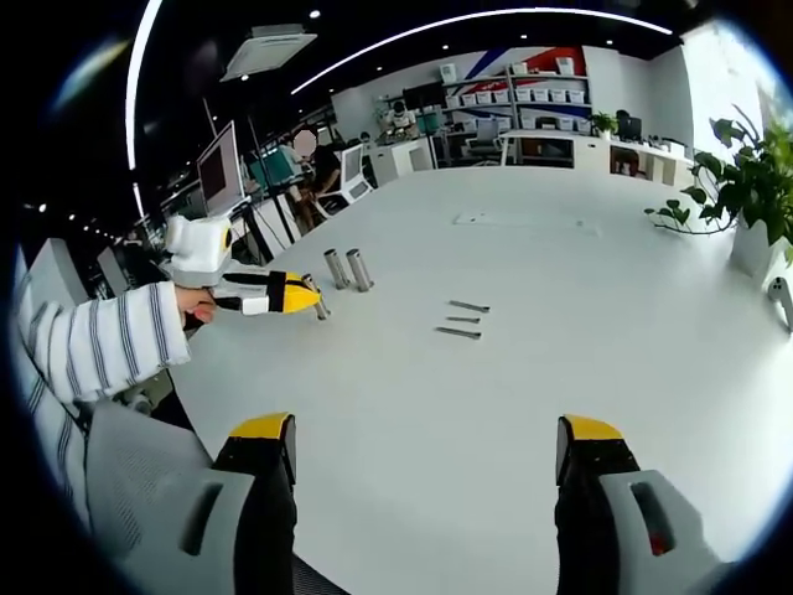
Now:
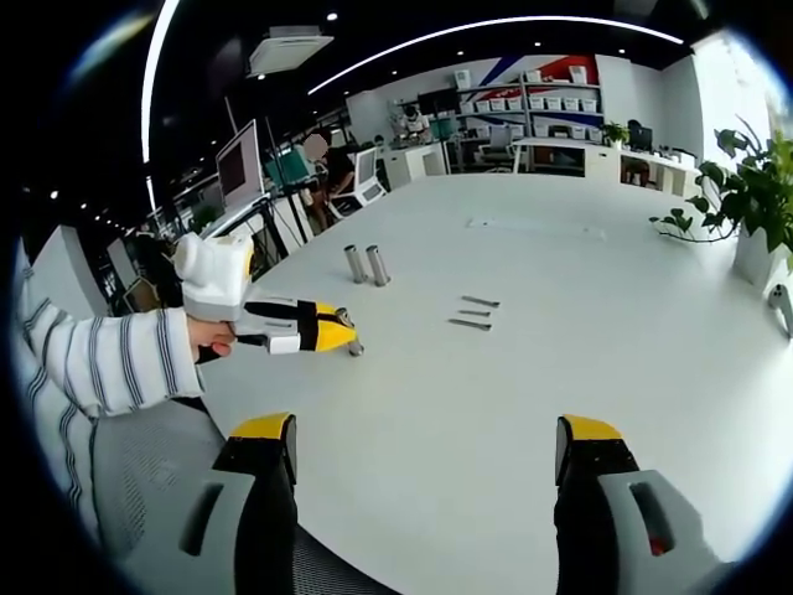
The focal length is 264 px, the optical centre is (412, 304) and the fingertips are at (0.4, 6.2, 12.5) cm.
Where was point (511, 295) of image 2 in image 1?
[501, 295]
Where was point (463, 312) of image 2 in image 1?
[451, 319]
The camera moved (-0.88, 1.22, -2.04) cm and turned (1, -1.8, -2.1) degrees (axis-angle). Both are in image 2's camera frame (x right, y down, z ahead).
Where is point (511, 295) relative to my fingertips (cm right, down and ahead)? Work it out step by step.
In image 1: (501, 295)
Lens distortion: small
With the camera's turn undone = (501, 295) rotated by (-1, 1.8, 2.1) degrees = (510, 303)
Disparity in y = 303 - 295 = 8 px, too small to triangulate
Estimated depth: about 33.0 cm
Right of the camera: about 13.0 cm
Down from the camera: about -1.1 cm
From the fingertips = (right, down, depth) - fingertips = (13.0, -1.1, 33.0) - (0.4, 6.2, 12.5) = (12.6, -7.3, 20.5) cm
Would the fingertips close on that exact spot? no
